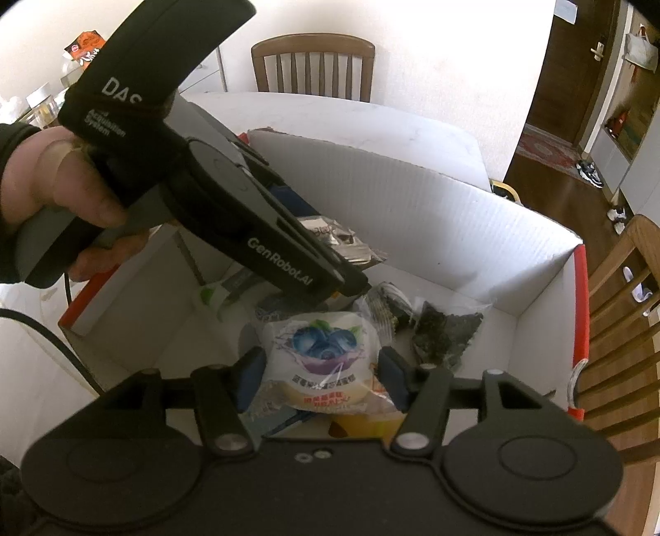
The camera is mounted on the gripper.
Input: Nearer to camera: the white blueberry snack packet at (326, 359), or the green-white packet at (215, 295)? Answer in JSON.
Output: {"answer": "white blueberry snack packet"}
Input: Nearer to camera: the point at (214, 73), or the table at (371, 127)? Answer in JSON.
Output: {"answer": "table at (371, 127)"}
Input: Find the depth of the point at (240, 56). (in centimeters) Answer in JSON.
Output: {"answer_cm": 104.4}
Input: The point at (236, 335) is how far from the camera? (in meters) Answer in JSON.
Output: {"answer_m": 0.209}
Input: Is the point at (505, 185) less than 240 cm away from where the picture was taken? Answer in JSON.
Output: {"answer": true}
